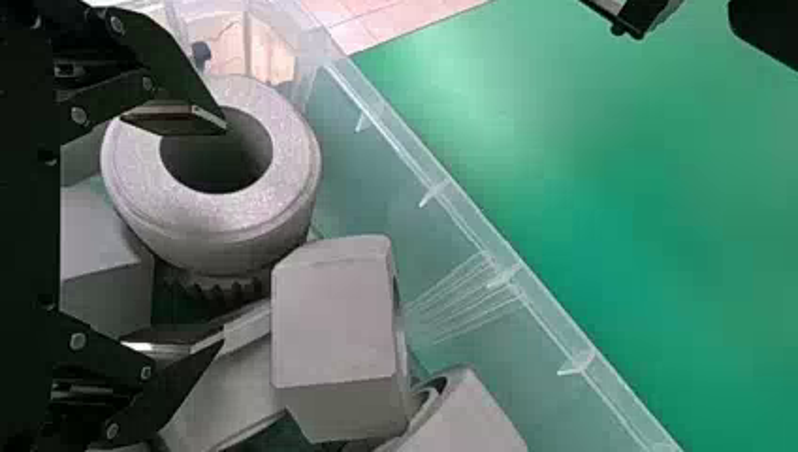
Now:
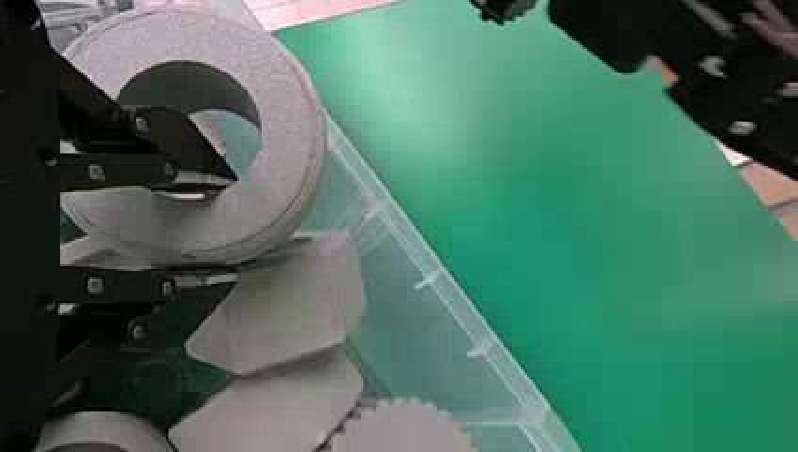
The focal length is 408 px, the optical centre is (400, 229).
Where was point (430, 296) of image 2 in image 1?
[577, 385]
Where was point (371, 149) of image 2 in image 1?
[462, 175]
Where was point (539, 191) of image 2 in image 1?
[659, 207]
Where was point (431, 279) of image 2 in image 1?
[581, 366]
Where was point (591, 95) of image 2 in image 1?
[714, 86]
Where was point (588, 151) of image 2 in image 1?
[715, 154]
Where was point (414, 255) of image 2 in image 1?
[557, 333]
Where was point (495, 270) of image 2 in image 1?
[616, 307]
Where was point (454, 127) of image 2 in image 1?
[553, 140]
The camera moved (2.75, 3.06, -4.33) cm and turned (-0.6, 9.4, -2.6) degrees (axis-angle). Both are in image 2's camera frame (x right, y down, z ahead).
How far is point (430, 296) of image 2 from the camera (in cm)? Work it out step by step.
Same point in image 1: (577, 385)
Lens distortion: small
Corrected for the turn = (577, 385) rotated by (0.6, -9.4, 2.6) degrees = (495, 378)
Parallax in y = 378 − 296 = 82 px
Pixels from centre = 378 − 229 = 149 px
Depth = (focal length × move down − pixels from centre × move ahead) ÷ parallax = (408 × 3.06 − 149 × (-4.33)) ÷ 82 = (1248.48 − (-645.17)) ÷ 82 = 1893.65 ÷ 82 = 23.1 cm
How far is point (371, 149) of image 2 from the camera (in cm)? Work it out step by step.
Same point in image 1: (462, 175)
Lens distortion: small
Corrected for the turn = (462, 175) rotated by (0.6, -9.4, 2.6) degrees = (397, 173)
Parallax in x = 397 − 371 = 26 px
Pixels from centre = 397 − 400 = -3 px
Depth = (focal length × move right − pixels from centre × move ahead) ÷ parallax = (408 × 2.75 − (-3) × (-4.33)) ÷ 26 = (1122 − 12.99) ÷ 26 = 1109.01 ÷ 26 = 42.7 cm
